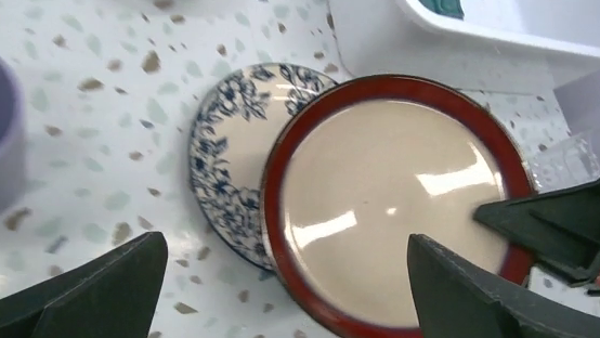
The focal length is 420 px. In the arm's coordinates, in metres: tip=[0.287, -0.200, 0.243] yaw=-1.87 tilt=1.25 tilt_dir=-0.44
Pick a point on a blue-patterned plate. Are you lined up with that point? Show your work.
Blue-patterned plate: pixel (226, 160)
Where the gripper would land if lowered vertically: (180, 300)
Offset right in the image: about 0.027 m
Offset up in the image: about 0.123 m
Image right, in the arm's axes = (cos(yaw), sin(yaw)) = (cos(-1.87), sin(-1.87)) = (-0.295, -0.956)
Image up, in the arm's axes = (-sin(yaw), cos(yaw)) = (0.956, -0.295)
Move = offset right * image right + offset up * image up = 0.027 * (-0.295, -0.956) + 0.123 * (0.956, -0.295) = (0.110, -0.062) m
Target = tip + move = (0.287, -0.200) + (0.110, -0.062) = (0.397, -0.262) m
Length of the move = sqrt(0.110^2 + (-0.062)^2) = 0.126 m
Lined up (within 0.02 m)? 0.126 >= 0.02, so no
